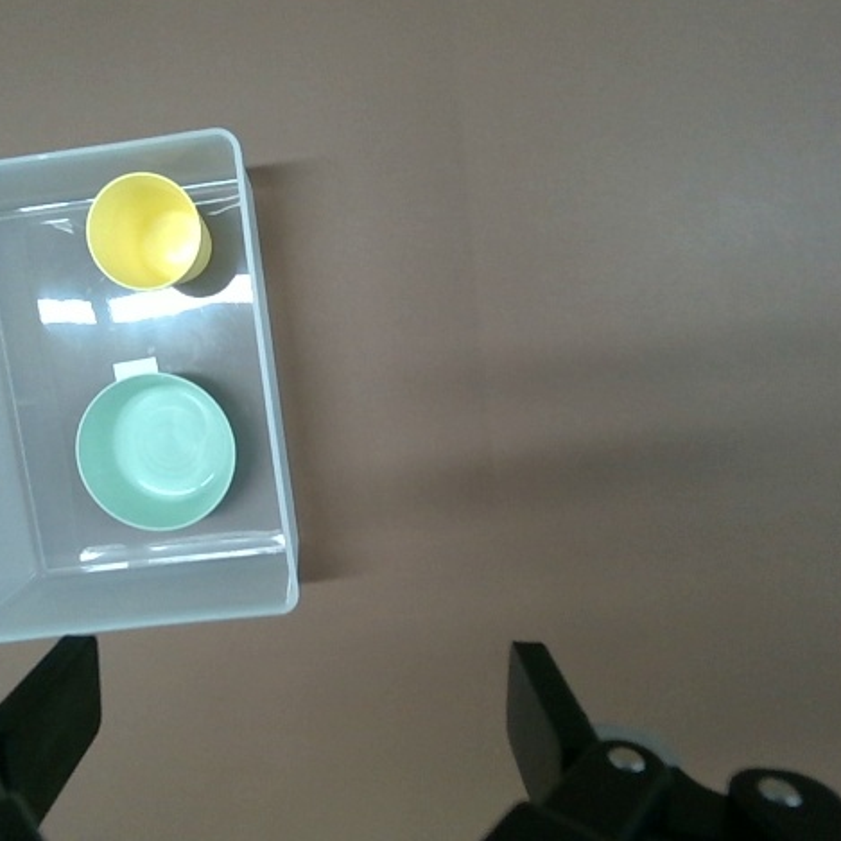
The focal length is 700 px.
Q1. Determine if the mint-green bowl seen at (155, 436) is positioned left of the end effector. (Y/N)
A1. Y

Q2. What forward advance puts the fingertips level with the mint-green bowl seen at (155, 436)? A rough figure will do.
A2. 40 centimetres or so.

